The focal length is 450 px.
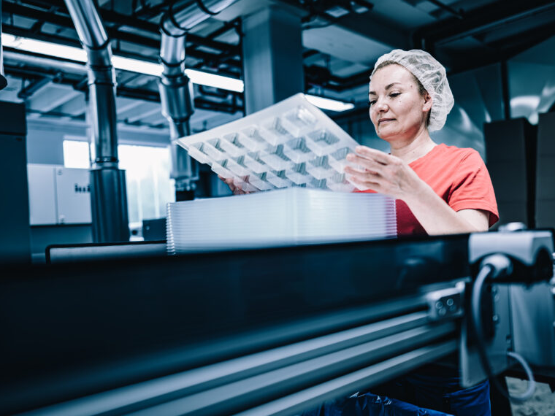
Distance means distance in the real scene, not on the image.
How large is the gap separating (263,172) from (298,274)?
0.38 meters

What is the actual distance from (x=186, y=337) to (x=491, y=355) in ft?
1.29

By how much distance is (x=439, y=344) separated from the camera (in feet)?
1.70

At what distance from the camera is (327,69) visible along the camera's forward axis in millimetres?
5250

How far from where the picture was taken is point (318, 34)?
394cm

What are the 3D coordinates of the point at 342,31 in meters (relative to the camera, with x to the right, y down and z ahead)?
(0.56, -1.51, 3.84)

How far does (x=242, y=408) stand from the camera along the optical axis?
1.16ft

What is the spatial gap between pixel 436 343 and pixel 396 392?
88 cm

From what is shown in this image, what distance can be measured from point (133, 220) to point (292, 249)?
8070 mm

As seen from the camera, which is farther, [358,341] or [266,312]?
[358,341]

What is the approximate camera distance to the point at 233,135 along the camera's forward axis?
2.18 feet

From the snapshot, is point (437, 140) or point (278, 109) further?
point (437, 140)

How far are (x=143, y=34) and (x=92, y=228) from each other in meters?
2.39

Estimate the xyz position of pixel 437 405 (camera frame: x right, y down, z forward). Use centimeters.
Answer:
(43, 54, 118)

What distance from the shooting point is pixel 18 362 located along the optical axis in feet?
0.81

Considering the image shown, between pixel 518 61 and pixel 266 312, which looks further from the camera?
pixel 518 61

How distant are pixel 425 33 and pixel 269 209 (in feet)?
13.6

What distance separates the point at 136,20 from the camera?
12.1 ft

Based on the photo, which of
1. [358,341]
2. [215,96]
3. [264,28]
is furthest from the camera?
[215,96]

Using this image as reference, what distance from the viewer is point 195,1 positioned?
2799mm

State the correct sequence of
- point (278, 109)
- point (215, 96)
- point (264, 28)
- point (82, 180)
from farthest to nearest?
point (215, 96) → point (82, 180) → point (264, 28) → point (278, 109)

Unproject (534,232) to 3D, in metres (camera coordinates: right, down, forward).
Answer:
(0.30, 0.03, 0.51)

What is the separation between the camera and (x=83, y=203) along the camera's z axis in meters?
4.02
